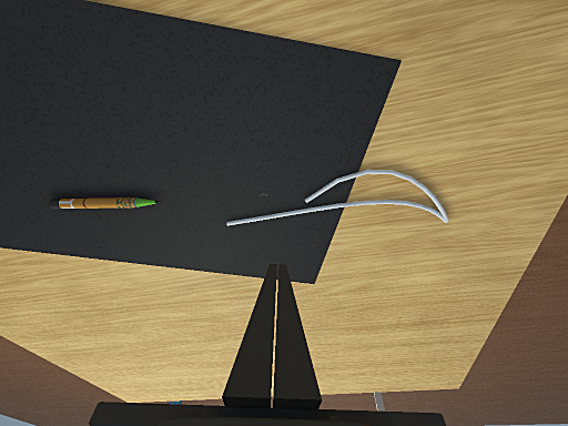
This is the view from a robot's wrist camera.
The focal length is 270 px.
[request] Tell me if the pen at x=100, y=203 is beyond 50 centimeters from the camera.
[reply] no
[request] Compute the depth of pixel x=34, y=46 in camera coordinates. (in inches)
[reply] 6.5 inches
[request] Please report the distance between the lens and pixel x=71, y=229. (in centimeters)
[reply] 26.8 centimeters
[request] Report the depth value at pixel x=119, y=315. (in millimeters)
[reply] 379 millimeters
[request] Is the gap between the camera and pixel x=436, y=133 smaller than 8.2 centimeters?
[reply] no
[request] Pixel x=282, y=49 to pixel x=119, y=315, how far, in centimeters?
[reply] 40.2 centimeters
